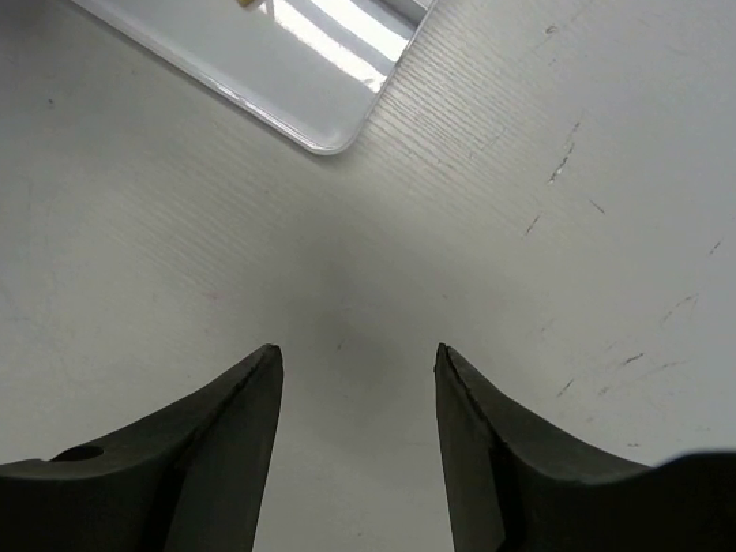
i need the depth for the point at (78, 17)
Measure in millimeters. No need to be exact. Don't use digits. Answer: Two hundred seventy millimetres
What distance is the point at (292, 442) from the camera at? Measure in millimeters. No need to be exact. Don't use digits. Answer: Three hundred twenty-nine millimetres
Estimate the camera's range to the point at (593, 143). Measure in millimeters. No need to be exact. Don't use digits. Answer: Two hundred eighty-eight millimetres
The point at (209, 82) is how far from the camera? Measure in millimeters. No need to be exact. Don't use digits. Answer: Two hundred seventy-six millimetres
depth check: the point at (22, 147) beyond the point at (639, 427)? Write 1 for yes and 0 for no. Answer: 0
Between the point at (733, 337) and the point at (78, 17), how far is it? Measure in millimeters. No need to be exact. Don't use digits. Answer: Four hundred five millimetres
is the camera less than 500 millimetres away from the point at (733, 337)
Write 1 for yes and 0 for no. Answer: 1
